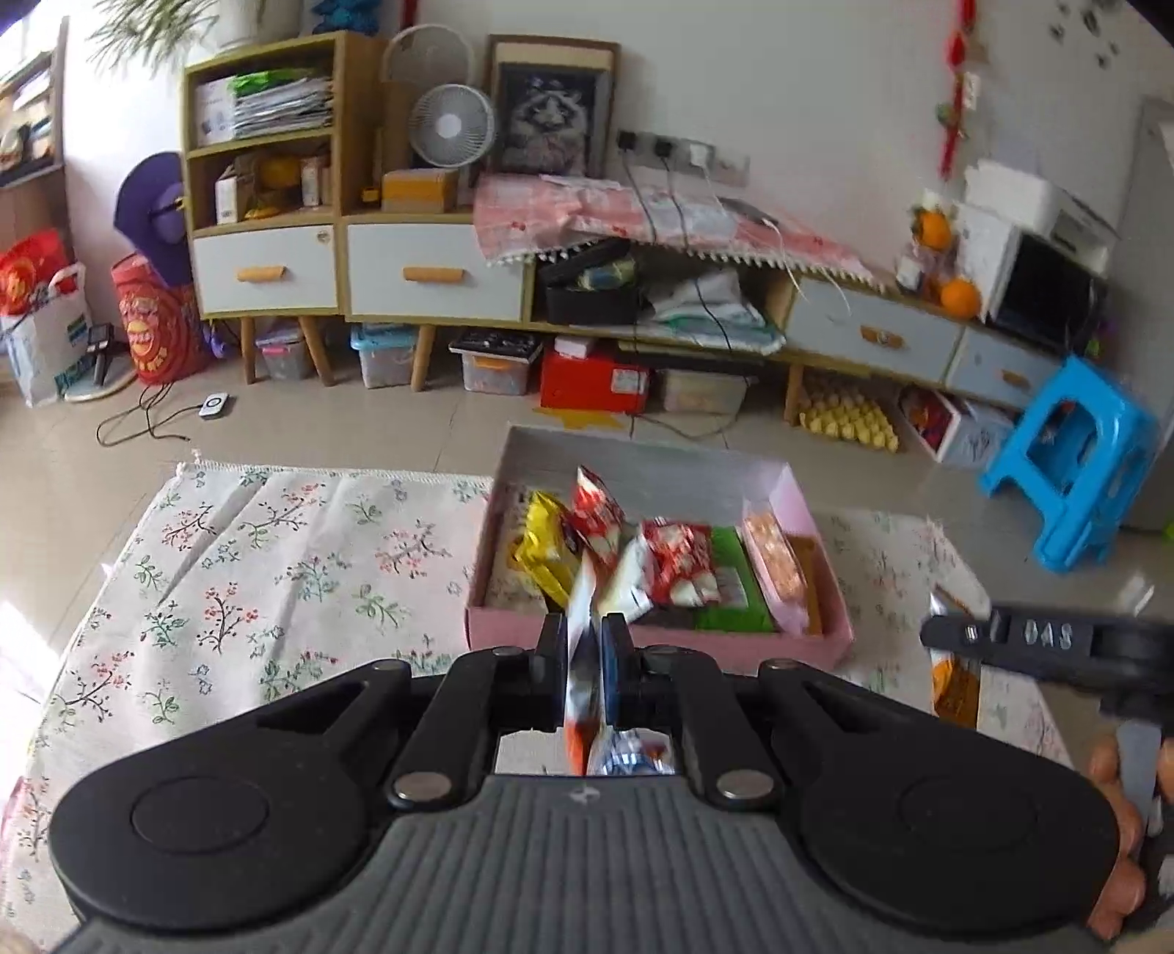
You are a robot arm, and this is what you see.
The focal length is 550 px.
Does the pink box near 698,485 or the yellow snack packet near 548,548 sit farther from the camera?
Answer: The pink box.
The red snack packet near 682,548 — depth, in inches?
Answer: 13.2 inches.
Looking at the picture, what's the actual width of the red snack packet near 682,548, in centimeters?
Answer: 3.8 centimeters.
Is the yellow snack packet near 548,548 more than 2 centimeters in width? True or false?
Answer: True.
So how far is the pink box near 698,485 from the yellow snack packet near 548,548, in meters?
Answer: 0.195 meters.
